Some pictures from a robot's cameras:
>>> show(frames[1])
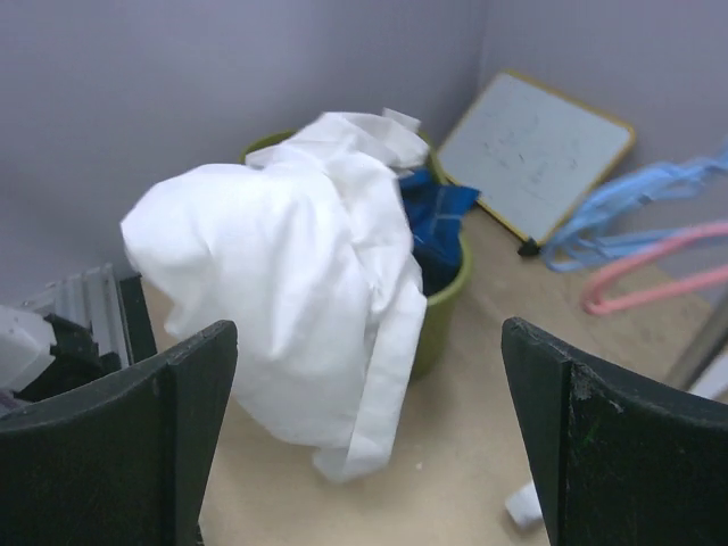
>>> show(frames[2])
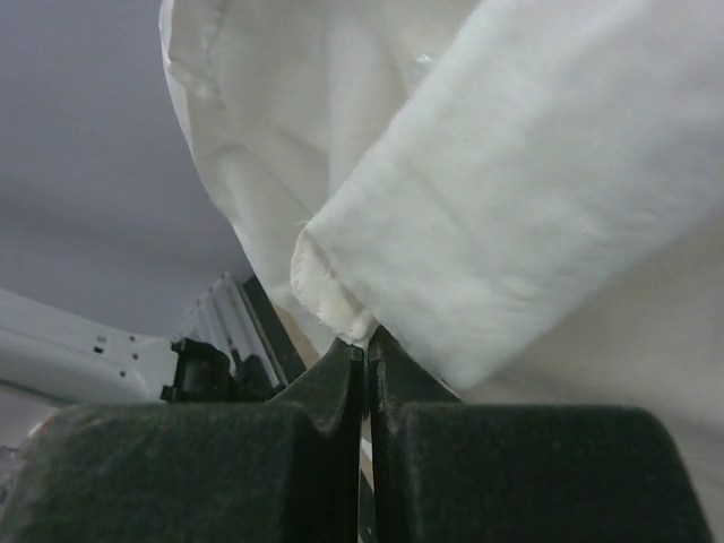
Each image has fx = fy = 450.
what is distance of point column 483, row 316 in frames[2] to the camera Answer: Around 115mm.
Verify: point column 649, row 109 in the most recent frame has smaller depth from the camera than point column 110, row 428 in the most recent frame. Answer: no
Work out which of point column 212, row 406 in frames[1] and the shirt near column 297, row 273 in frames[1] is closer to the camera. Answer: I'd say point column 212, row 406 in frames[1].
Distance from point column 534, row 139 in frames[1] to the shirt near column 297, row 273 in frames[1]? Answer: It's about 522mm.
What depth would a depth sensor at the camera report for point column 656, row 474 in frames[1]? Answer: Depth: 69mm.
